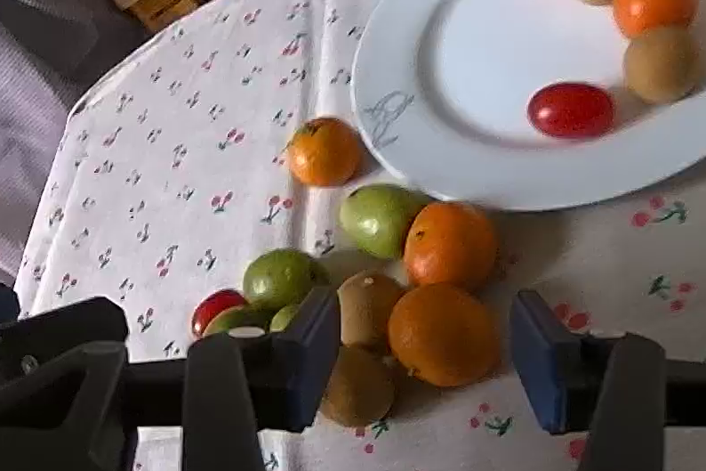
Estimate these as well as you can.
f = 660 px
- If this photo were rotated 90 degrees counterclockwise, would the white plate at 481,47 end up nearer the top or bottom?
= top
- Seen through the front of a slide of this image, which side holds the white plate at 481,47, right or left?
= right
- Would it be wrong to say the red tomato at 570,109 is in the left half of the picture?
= yes
